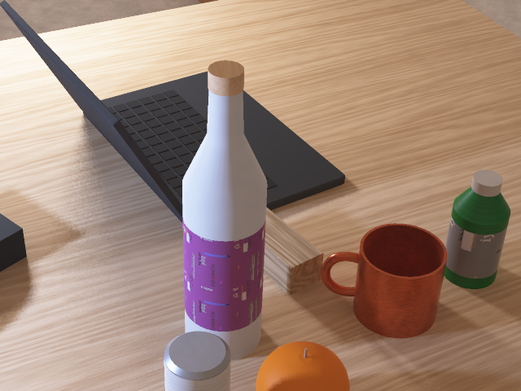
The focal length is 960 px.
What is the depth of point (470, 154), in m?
1.244
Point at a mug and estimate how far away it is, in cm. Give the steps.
Pixel: (390, 293)
Opposite edges: (321, 266), (440, 288)
Apparent size = √((440 − 321)² + (288 − 266)²) = 121 px
True size ≈ 12.1 cm
Distance = focal length × true size ÷ apparent size = 960 × 12.1 ÷ 121 = 96.0 cm
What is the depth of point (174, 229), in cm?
109.8
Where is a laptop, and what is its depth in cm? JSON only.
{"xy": [181, 130], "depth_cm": 124.4}
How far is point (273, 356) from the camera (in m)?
0.845
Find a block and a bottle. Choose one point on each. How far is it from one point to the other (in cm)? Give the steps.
Block: at (290, 256), depth ≈ 100.6 cm
Bottle: at (225, 221), depth ≈ 83.2 cm
Gap across the image ≈ 7.4 cm
Depth gap = 100.6 − 83.2 = 17.4 cm
Distance = √(gap across the image² + depth gap²) = √(7.4² + 17.4²) = 18.9 cm
